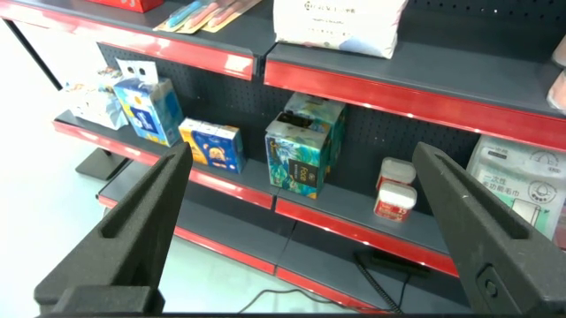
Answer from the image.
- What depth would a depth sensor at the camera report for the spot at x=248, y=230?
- About 1037 millimeters.
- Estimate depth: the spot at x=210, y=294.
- Roughly 1040 millimeters.
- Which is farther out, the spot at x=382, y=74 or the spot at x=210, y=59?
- Probably the spot at x=210, y=59.
